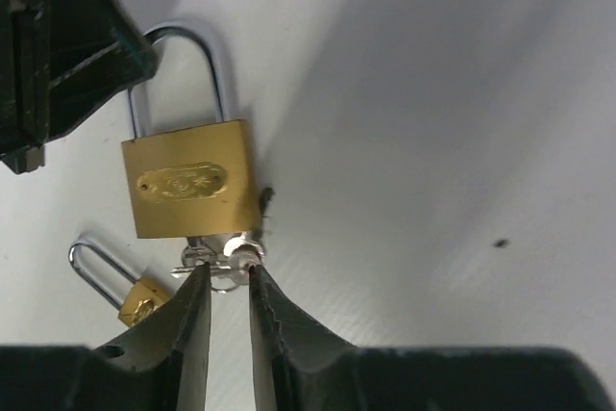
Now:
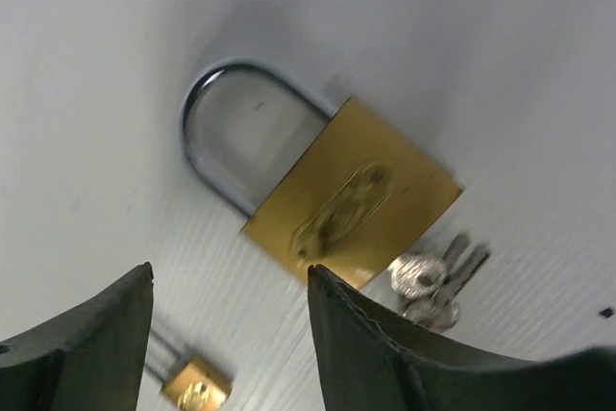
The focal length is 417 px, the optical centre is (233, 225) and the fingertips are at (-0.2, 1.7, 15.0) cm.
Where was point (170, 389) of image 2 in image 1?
[124, 309]
